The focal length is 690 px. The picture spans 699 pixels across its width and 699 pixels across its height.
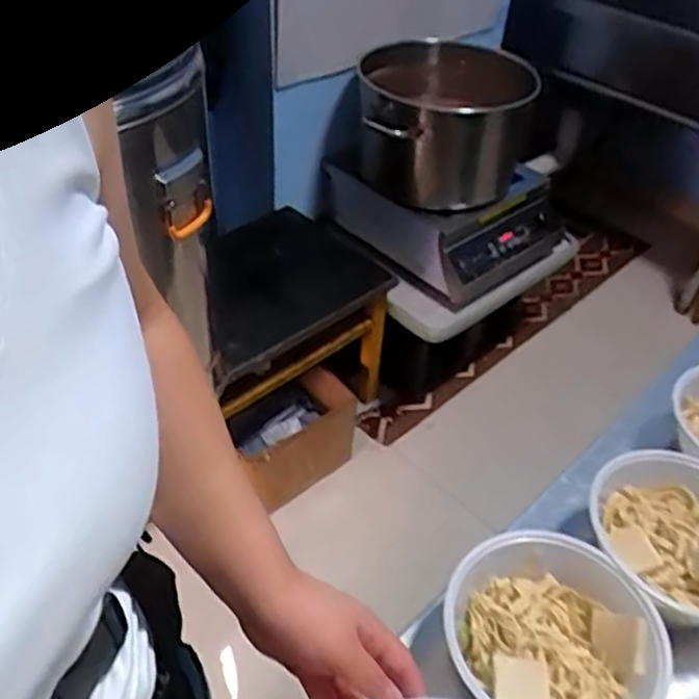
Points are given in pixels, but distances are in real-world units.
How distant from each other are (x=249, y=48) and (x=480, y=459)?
108.1 cm

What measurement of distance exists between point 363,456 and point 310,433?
21.1 cm

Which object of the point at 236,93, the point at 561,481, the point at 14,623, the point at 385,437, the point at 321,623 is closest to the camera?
the point at 14,623

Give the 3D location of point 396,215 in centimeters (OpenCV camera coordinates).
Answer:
(10.3, -29.1, 150.1)

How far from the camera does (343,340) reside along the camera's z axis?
1.538 meters

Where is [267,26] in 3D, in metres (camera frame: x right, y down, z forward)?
(-0.163, -0.647, 1.381)

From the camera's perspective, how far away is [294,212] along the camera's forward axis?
1604mm

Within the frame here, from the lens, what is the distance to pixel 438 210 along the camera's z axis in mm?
1494

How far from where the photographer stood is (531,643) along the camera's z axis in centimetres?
54.0

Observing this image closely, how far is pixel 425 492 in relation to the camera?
1673mm

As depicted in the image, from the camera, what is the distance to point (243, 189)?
1521 millimetres

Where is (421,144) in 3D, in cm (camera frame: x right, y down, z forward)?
(15.4, -43.7, 146.8)

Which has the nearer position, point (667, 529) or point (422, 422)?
point (667, 529)

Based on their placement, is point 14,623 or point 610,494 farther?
point 610,494

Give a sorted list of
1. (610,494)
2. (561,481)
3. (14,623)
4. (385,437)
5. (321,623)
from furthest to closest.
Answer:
(385,437)
(561,481)
(610,494)
(321,623)
(14,623)

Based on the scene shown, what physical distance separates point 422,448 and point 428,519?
0.571 ft

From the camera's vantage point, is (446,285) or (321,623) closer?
(321,623)

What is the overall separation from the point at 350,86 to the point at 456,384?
2.552 feet

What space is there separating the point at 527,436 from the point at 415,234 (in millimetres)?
626

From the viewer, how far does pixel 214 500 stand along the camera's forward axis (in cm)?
48.3

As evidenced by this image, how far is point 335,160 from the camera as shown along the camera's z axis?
5.262ft

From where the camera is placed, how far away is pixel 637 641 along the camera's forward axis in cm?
53.8

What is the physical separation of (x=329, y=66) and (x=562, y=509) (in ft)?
3.862
